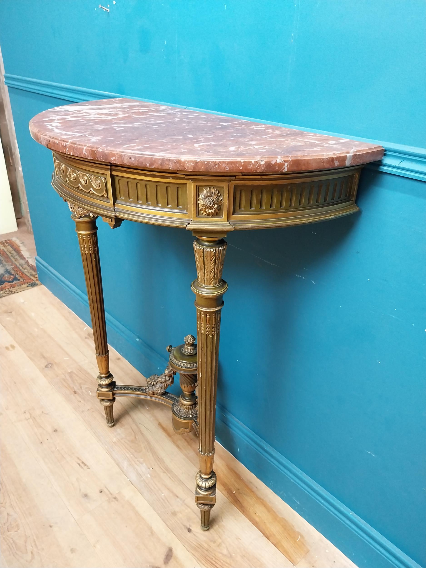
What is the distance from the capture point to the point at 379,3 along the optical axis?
86cm

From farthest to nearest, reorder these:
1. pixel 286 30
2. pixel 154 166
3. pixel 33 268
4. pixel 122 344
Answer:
pixel 33 268, pixel 122 344, pixel 286 30, pixel 154 166

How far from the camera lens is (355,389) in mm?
1165

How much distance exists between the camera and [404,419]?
108 cm

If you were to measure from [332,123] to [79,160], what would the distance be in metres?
0.59

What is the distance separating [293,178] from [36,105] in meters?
1.70

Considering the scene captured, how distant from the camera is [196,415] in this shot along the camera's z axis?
153 centimetres

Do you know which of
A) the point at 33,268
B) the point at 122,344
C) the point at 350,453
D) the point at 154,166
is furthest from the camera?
the point at 33,268

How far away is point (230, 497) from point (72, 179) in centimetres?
112

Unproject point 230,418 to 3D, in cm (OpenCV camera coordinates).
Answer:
(6, 49, 157)

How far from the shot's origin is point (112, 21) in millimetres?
1472

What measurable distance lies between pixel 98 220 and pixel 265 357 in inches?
40.3

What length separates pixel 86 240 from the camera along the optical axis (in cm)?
138

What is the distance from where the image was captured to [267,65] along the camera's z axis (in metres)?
1.09

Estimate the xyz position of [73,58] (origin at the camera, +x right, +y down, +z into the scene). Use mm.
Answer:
(-559, -900, 1728)

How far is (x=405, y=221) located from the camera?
3.14 feet

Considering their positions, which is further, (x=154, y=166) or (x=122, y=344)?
(x=122, y=344)

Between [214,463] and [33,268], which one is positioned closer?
[214,463]

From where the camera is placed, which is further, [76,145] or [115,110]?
[115,110]

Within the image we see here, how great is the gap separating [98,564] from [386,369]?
3.23 ft

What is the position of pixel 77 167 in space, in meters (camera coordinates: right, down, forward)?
(-0.31, -0.26, 0.98)

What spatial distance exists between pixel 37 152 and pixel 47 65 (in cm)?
46

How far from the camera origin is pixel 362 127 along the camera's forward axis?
3.15 feet
